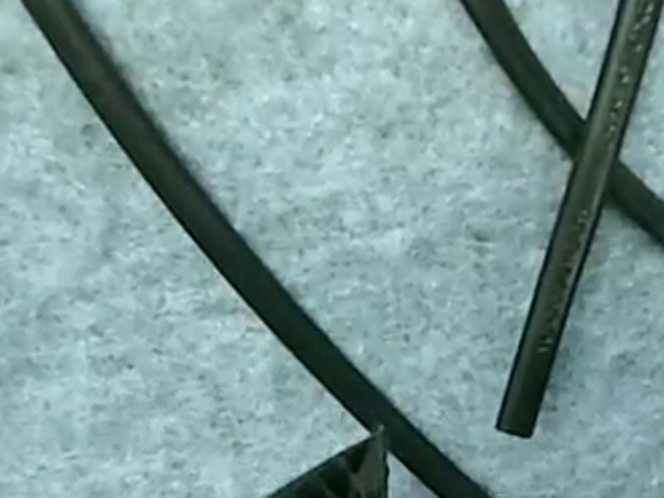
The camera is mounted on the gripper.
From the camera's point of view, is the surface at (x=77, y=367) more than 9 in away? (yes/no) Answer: No
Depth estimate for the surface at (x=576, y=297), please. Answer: Around 4.9 in
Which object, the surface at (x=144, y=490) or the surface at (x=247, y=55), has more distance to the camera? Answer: The surface at (x=144, y=490)
